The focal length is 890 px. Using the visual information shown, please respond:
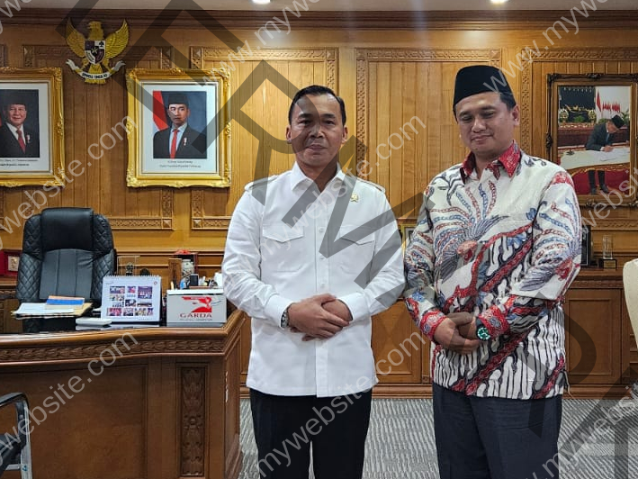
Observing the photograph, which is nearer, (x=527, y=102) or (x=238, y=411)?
(x=238, y=411)

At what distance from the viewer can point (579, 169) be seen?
6302 mm

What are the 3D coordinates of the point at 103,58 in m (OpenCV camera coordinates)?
(-1.53, -1.29, 6.32)

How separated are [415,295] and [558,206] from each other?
48 centimetres

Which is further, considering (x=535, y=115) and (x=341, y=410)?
(x=535, y=115)

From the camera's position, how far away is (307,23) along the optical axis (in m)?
6.31

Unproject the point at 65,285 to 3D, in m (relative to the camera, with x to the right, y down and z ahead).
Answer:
(-1.35, 0.24, 4.78)

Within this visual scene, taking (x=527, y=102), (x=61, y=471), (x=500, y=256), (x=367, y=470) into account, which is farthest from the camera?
(x=527, y=102)

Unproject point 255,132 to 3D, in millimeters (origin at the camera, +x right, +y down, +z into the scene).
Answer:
(-455, -769, 6365)

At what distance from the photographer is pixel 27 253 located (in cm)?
481

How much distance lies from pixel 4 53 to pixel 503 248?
4.97m

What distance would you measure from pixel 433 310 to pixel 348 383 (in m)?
0.31

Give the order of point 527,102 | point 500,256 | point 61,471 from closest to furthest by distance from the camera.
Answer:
point 500,256, point 61,471, point 527,102

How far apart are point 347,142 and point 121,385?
3.21 meters

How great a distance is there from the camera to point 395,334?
6.14m

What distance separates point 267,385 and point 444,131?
4149 mm

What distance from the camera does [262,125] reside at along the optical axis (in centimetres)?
635

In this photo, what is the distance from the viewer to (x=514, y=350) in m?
2.39

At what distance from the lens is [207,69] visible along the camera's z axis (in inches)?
250

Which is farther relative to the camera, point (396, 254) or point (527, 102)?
point (527, 102)

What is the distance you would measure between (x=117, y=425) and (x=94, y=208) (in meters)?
3.11

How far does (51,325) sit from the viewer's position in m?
3.68

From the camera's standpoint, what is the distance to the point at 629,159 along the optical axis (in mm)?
6291
